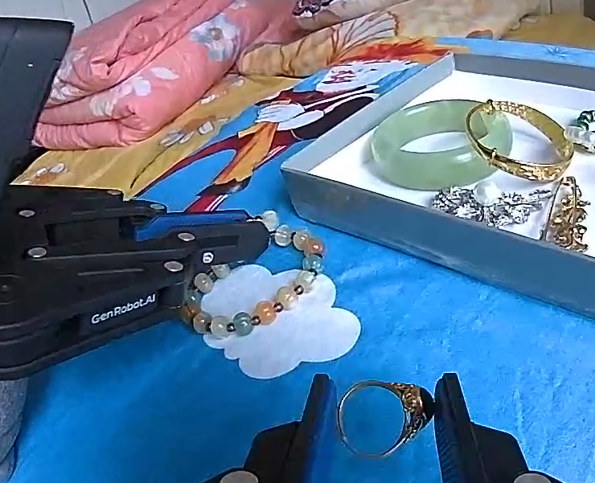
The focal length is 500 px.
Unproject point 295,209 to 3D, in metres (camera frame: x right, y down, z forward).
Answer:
(-0.001, -0.017, 0.263)

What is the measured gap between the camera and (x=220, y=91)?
1.108 meters

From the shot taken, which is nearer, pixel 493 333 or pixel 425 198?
pixel 493 333

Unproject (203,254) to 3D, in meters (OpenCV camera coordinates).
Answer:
(-0.039, 0.005, 0.204)

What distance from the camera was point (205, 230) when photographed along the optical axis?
214 mm

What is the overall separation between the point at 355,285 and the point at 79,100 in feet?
3.452

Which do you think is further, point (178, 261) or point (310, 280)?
point (310, 280)

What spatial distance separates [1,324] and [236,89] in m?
1.020

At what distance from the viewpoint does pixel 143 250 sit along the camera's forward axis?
0.587 ft

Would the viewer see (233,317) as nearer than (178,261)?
No

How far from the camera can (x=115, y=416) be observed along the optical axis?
0.198 metres

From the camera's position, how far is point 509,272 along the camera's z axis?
0.173 meters

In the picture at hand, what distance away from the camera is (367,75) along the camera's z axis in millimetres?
420

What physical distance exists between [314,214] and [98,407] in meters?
0.142

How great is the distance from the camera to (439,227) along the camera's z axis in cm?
18.7

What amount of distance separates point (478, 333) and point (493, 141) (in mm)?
112

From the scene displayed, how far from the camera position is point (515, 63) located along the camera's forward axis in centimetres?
29.1
